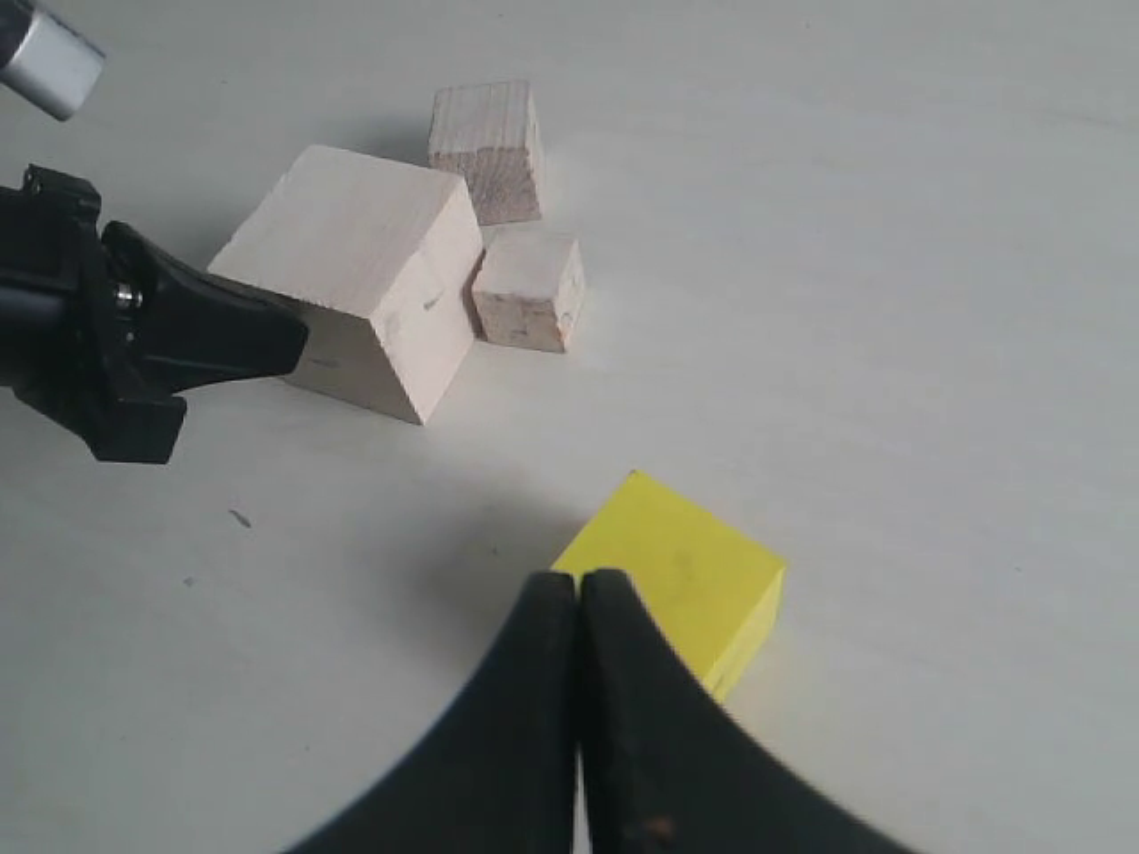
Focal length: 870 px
Set the gripper width for the smallest pale wooden cube seen at (531,280): how wide is it in millimeters? Format: JSON Answer: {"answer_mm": 51}
Estimate how far from the lens the smallest pale wooden cube seen at (531,280) is. I need it in millimeters. Format: JSON Answer: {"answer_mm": 383}
Which is nearer to the camera, would you say: the small wooden cube seen at (369,241) or the yellow cube seen at (709,586)? Format: JSON Answer: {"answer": "yellow cube"}
distance the smallest pale wooden cube seen at (531,280) and the yellow cube seen at (709,586)
I need it in millimeters. Format: JSON Answer: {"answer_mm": 165}
